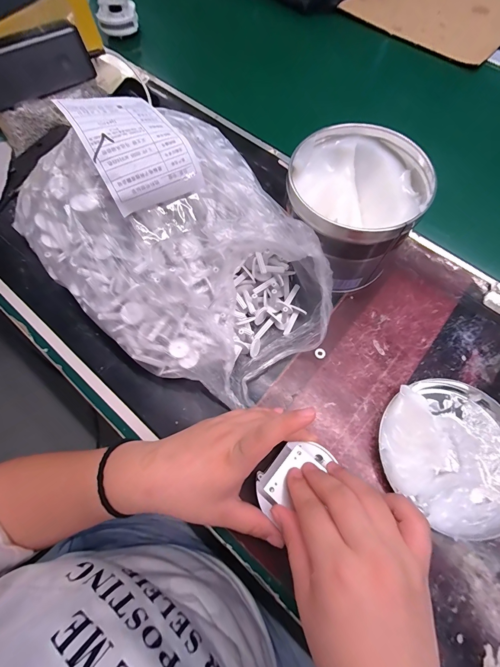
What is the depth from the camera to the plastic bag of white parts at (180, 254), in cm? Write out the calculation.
Edge pixels: (68, 132), (280, 360)
Actual size parallel to the image plane: about 28.2 cm
Apparent size = sqrt((280 - 68)^2 + (360 - 132)^2) = 311 px
Focal length: about 290 px
Depth = focal length * actual size / apparent size = 290 * 28.2 / 311 = 26.3 cm
